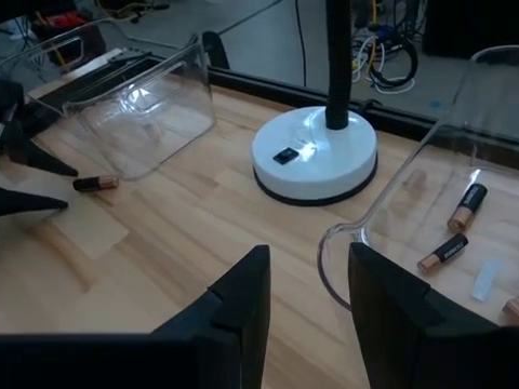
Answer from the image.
* **the slim battery at [471, 201] distance (gripper tips):** 226 millimeters
